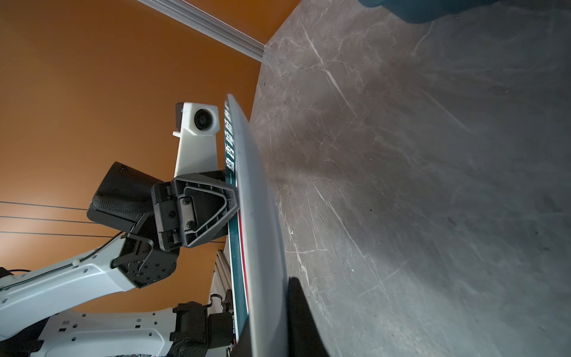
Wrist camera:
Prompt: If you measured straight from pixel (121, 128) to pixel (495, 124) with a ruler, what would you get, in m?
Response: Approx. 0.793 meters.

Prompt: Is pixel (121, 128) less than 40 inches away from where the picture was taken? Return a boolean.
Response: True

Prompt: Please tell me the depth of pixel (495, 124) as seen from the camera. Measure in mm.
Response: Approx. 152 millimeters.

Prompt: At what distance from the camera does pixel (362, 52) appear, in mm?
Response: Approx. 282 millimeters.

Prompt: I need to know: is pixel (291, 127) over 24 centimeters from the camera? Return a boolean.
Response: True

